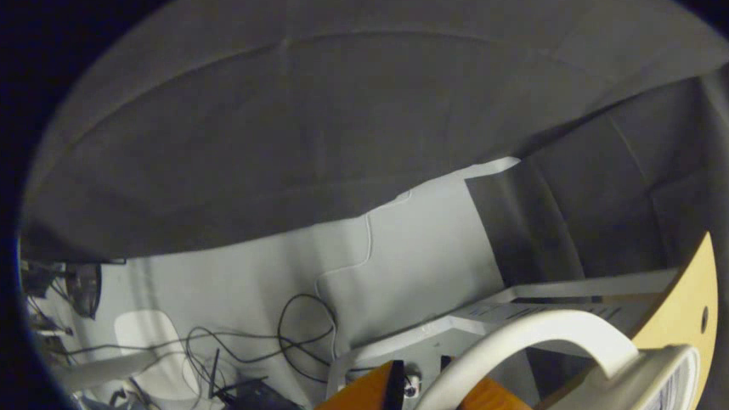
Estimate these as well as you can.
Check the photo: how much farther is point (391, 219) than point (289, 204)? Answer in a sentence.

Depth difference is 21.4 centimeters.

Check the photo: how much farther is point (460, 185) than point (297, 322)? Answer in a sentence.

Depth difference is 30.5 centimeters.

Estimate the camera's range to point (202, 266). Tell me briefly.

Maybe 76.8 centimeters.

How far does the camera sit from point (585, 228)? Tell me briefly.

Around 70.8 centimeters.

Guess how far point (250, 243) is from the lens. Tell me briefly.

Roughly 83.3 centimeters from the viewpoint.

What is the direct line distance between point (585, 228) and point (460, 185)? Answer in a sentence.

That's roughly 52.5 centimeters.

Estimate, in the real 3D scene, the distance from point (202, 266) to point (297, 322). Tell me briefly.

~39.0 centimeters

